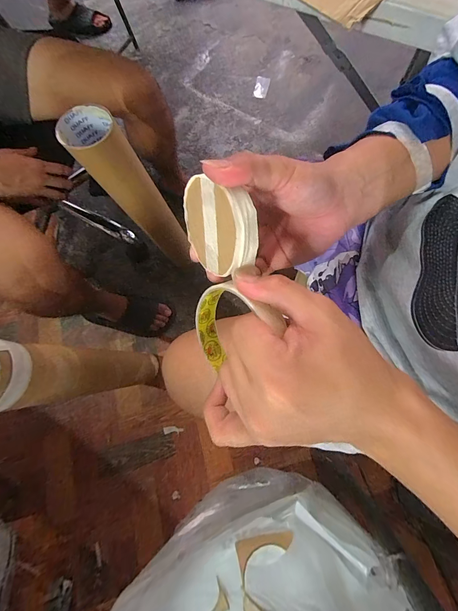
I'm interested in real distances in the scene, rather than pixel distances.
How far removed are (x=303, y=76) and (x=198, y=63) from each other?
1.597 feet

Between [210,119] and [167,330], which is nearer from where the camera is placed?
[167,330]

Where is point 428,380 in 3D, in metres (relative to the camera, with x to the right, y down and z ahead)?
(0.201, 0.068, 0.303)

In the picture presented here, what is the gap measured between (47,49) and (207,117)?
77.4 centimetres

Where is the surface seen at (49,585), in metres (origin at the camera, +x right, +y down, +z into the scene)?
(-0.422, 0.645, 0.926)

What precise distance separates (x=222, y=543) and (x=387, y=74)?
1.51 meters

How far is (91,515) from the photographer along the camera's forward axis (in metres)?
0.97

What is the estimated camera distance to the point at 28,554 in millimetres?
956

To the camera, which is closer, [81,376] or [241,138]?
[81,376]

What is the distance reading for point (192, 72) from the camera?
118.4 cm

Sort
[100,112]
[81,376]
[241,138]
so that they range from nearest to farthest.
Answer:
[100,112] → [81,376] → [241,138]

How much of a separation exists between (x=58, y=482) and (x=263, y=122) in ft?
4.47

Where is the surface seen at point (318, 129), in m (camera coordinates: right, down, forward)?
(0.356, -0.711, 1.045)

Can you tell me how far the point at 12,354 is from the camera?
39.8cm

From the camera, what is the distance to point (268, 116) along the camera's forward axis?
109.1 centimetres

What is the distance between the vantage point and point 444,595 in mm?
373

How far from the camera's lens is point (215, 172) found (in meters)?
0.17

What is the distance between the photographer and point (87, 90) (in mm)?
533

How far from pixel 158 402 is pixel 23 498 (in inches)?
16.62

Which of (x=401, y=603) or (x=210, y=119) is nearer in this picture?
(x=401, y=603)

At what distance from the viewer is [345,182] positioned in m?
0.21

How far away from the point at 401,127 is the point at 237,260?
0.635 feet

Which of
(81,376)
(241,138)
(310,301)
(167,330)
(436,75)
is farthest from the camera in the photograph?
(241,138)
